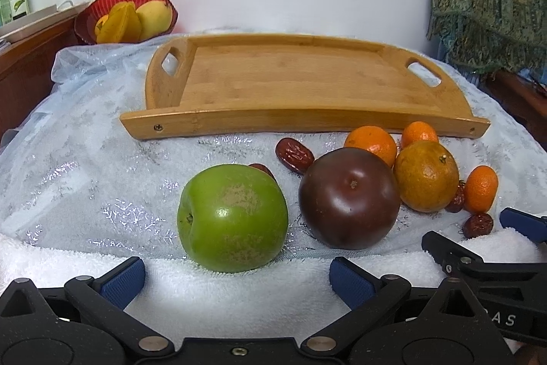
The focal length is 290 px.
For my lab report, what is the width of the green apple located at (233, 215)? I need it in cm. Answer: Around 5.6 cm
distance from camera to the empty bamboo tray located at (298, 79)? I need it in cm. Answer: Around 30.3 cm
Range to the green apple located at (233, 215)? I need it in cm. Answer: Around 12.6 cm
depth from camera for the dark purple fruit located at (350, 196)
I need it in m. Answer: Around 0.148 m
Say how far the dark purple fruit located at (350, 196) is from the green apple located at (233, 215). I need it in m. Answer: Around 0.067 m
